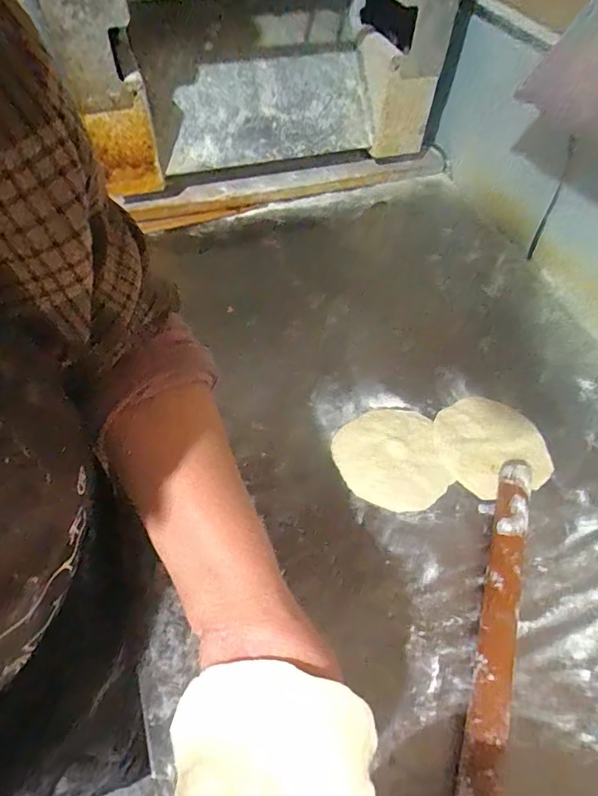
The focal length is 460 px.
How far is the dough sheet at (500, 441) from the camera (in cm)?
47.7
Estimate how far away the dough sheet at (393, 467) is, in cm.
46.6
